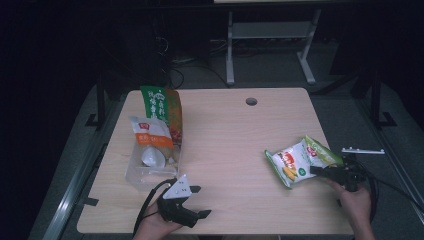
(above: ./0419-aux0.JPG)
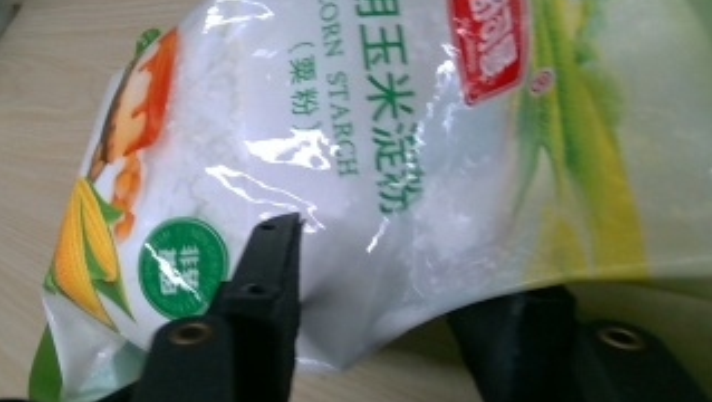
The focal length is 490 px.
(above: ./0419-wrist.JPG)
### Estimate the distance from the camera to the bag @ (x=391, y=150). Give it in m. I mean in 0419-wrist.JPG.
0.092 meters

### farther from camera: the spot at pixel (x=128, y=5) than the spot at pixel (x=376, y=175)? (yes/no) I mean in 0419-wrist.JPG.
yes

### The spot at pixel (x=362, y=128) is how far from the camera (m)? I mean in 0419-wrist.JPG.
0.093 meters

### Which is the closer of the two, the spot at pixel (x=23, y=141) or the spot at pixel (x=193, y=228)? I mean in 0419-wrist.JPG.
the spot at pixel (x=193, y=228)

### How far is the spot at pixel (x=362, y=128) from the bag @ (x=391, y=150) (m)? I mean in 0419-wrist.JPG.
0.007 meters

